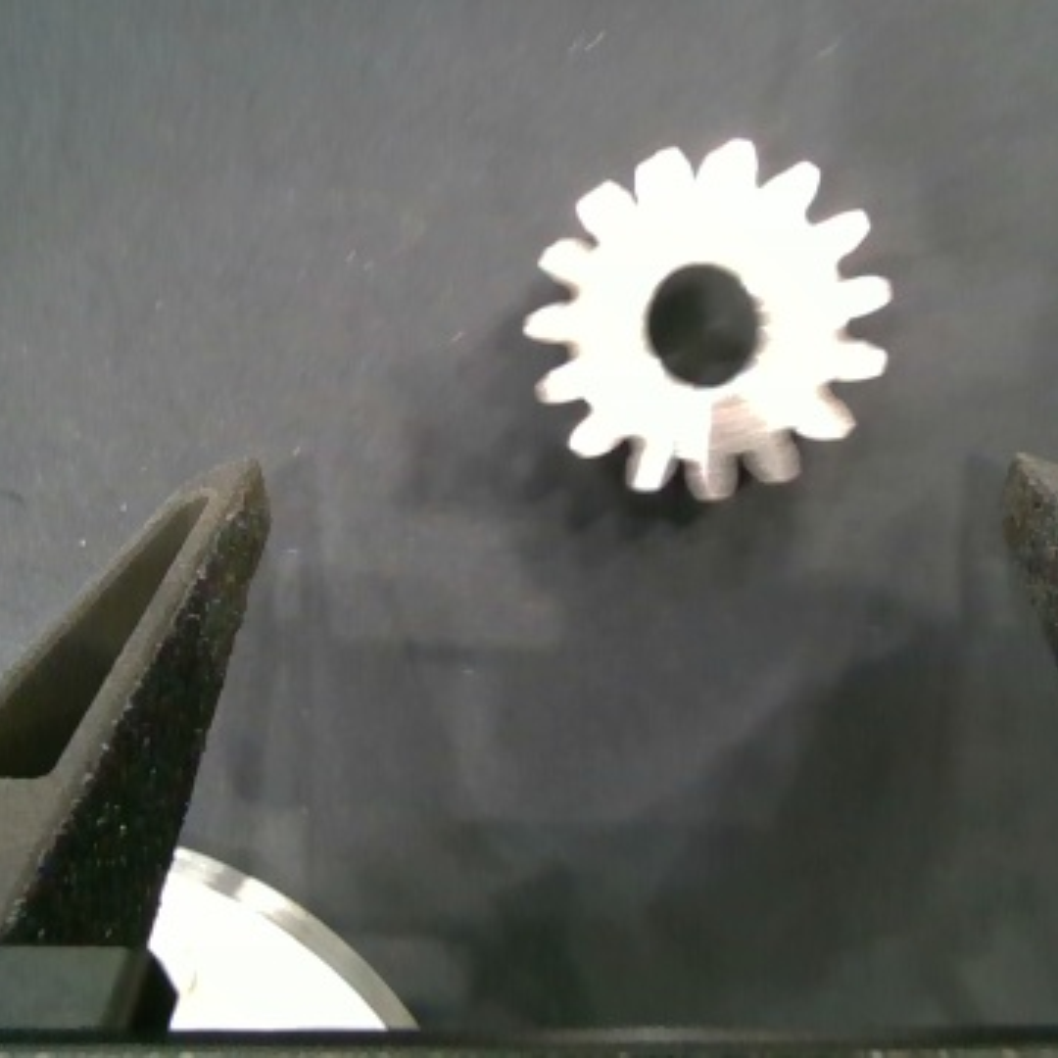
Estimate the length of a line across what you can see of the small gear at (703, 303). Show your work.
Real span ≈ 4.0 cm
Edge pixels: (662, 151), (749, 471)
Span in pixels = √((749 − 662)² + (471 − 151)²) = 332 px
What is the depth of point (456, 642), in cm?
15.0
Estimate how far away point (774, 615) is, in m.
0.145
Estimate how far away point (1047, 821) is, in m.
0.145
